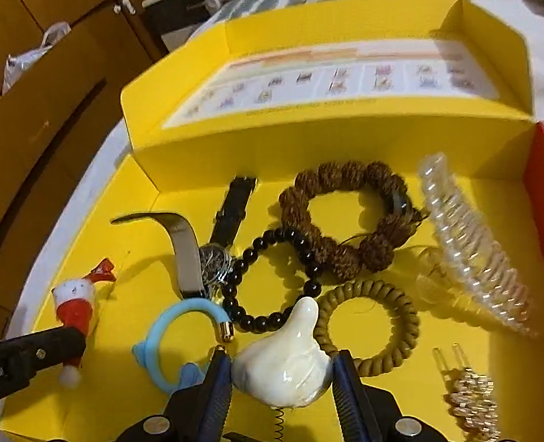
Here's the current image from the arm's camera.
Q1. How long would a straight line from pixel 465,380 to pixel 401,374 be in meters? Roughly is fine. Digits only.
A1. 0.03

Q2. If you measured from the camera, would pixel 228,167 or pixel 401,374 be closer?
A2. pixel 401,374

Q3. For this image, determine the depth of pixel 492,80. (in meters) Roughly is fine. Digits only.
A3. 0.22

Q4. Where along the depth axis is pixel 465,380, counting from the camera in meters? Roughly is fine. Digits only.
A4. 0.13

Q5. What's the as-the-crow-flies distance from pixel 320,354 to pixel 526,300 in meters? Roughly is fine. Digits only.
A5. 0.12

